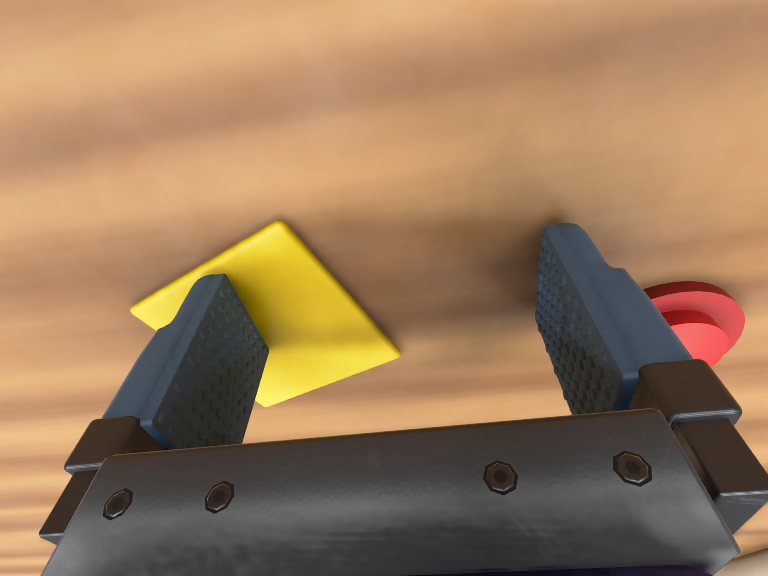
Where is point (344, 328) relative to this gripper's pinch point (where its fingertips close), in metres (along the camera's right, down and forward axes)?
(-0.015, 0.012, 0.011)

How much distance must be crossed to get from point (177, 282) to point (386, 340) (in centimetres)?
7.3

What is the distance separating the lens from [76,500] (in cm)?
7.5

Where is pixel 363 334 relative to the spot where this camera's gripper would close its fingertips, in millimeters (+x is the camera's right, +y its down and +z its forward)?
(-8, 14, 12)

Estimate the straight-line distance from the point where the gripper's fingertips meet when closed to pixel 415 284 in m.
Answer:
0.010

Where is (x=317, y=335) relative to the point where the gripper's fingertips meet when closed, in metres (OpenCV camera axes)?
(-0.025, 0.014, 0.013)

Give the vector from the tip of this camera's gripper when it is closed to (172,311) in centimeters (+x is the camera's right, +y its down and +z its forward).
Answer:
(-7.4, 0.5, 0.7)

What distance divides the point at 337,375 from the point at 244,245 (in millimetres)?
66

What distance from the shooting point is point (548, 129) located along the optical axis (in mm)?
99

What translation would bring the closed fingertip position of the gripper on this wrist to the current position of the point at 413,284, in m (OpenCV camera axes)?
(0.009, -0.004, 0.002)

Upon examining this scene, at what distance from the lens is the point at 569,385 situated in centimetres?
10.7

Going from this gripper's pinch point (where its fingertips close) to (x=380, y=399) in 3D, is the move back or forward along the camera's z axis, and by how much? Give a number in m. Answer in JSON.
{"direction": "forward", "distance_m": 0.046}

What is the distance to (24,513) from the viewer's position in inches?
10.86

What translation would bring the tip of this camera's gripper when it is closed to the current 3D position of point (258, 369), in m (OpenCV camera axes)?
(-0.044, 0.025, 0.006)

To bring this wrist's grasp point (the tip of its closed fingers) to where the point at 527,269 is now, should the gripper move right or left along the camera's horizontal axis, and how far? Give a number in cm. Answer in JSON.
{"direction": "right", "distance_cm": 4.5}

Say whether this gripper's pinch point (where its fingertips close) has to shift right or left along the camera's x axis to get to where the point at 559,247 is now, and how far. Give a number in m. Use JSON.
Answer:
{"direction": "right", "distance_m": 0.044}

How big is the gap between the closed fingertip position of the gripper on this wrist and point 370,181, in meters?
0.039

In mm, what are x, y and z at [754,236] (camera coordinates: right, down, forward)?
(109, -15, 118)

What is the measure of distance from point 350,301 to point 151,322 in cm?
7.2

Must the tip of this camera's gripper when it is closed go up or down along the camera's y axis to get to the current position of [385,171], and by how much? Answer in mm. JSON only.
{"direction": "up", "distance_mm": 34}
